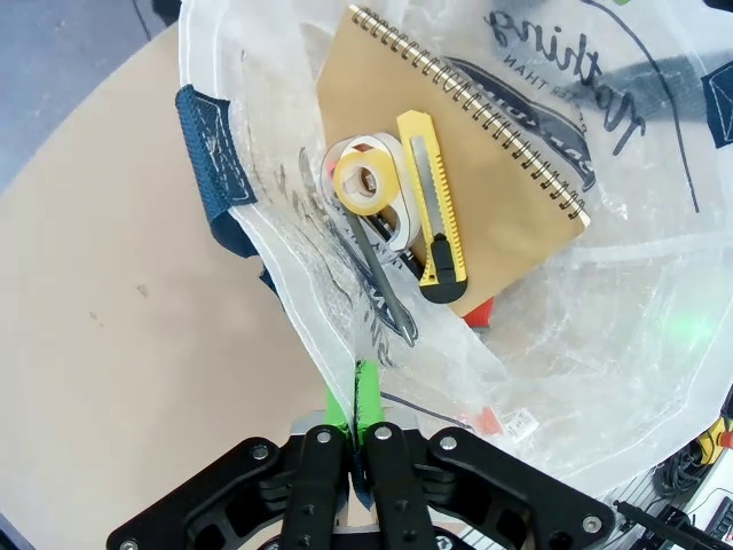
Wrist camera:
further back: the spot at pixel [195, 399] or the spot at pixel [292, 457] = spot at pixel [195, 399]
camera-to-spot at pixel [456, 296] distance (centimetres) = 31.3
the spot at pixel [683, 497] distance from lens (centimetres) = 64.7
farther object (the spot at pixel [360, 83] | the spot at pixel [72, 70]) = spot at pixel [72, 70]
